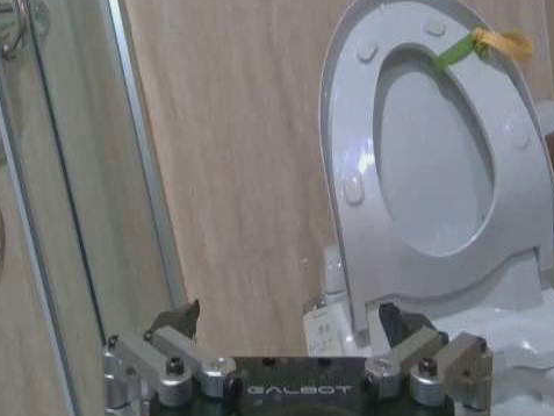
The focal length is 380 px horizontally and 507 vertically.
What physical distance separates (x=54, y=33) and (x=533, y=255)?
34.78 inches

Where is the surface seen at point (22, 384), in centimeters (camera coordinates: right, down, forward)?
(-71.5, 37.0, 105.6)

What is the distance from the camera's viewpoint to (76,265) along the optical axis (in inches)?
22.29

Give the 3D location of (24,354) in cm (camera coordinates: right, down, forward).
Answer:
(-70.6, 30.7, 105.1)

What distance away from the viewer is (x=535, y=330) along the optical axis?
1.994 ft

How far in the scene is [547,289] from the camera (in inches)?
25.30

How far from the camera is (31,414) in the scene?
3.465ft

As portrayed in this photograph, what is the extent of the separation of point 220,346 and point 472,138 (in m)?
0.711

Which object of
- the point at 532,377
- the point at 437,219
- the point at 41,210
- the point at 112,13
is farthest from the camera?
the point at 112,13

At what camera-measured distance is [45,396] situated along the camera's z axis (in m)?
1.055

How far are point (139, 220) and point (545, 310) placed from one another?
837mm

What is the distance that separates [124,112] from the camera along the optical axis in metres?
0.929

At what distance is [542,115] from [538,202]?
34.1cm

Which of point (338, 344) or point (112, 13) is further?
point (112, 13)

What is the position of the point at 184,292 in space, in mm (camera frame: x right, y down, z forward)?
(-252, 168, 1014)

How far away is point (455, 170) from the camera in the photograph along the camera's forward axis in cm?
72.1

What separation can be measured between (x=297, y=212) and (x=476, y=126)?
0.455 metres

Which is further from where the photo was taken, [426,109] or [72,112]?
[426,109]

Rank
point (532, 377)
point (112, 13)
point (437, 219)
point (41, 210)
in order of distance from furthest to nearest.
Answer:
point (112, 13) > point (437, 219) > point (532, 377) > point (41, 210)

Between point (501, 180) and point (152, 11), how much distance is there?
0.866m

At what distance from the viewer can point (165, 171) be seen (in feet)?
3.304

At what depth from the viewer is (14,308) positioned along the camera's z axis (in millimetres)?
1041

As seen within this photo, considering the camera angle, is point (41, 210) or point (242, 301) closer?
point (41, 210)
